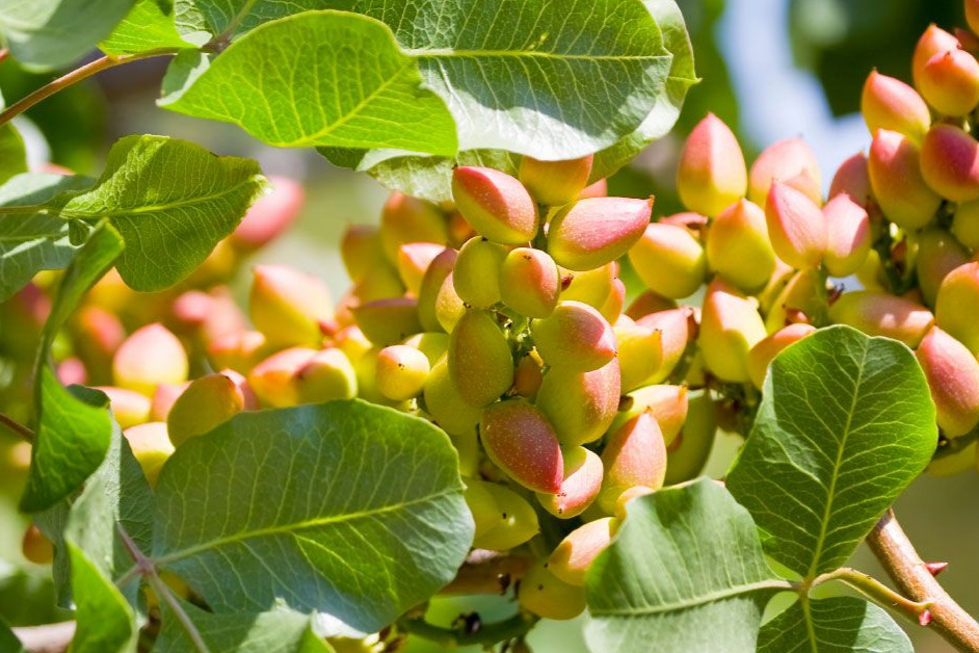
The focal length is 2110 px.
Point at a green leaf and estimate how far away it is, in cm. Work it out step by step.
Location: (315, 513)
Edge pixels: (157, 513), (468, 511)
Apparent size = √((468 − 157)² + (513 − 511)²) = 311 px
Actual size ≈ 5.9 cm
Depth = focal length × actual size ÷ apparent size = 2110 × 5.9 ÷ 311 = 40.0 cm
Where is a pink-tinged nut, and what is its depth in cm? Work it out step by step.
Location: (952, 383)
Edge pixels: (935, 327), (969, 432)
Apparent size = √((969 − 935)² + (432 − 327)²) = 110 px
Actual size ≈ 2.3 cm
Depth = focal length × actual size ÷ apparent size = 2110 × 2.3 ÷ 110 = 44.1 cm
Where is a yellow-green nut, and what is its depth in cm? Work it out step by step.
Location: (480, 359)
Edge pixels: (472, 310), (484, 407)
Apparent size = √((484 − 472)² + (407 − 310)²) = 98 px
Actual size ≈ 1.9 cm
Depth = focal length × actual size ÷ apparent size = 2110 × 1.9 ÷ 98 = 40.9 cm
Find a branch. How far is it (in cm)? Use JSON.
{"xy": [926, 590], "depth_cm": 43.2}
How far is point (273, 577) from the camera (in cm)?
40.5
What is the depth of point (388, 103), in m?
0.39
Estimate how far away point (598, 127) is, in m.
0.42
